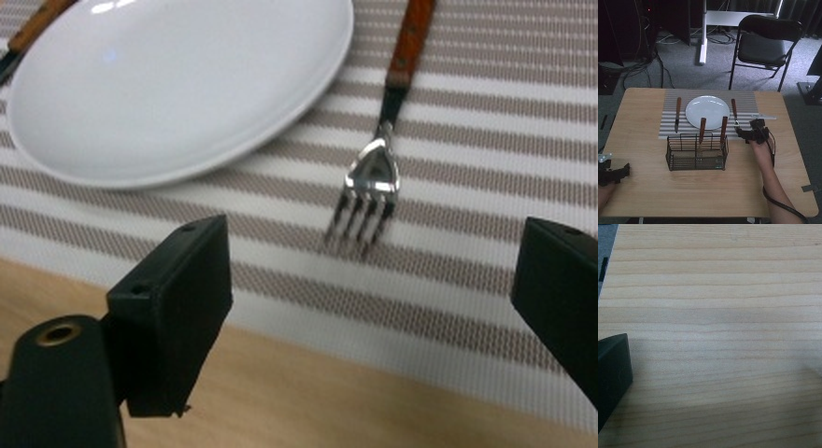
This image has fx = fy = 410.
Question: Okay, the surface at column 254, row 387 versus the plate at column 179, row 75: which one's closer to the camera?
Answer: the surface at column 254, row 387

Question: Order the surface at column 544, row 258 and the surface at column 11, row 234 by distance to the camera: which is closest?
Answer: the surface at column 544, row 258

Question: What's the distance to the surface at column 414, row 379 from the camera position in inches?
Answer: 5.4 in

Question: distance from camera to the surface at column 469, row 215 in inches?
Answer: 6.4 in

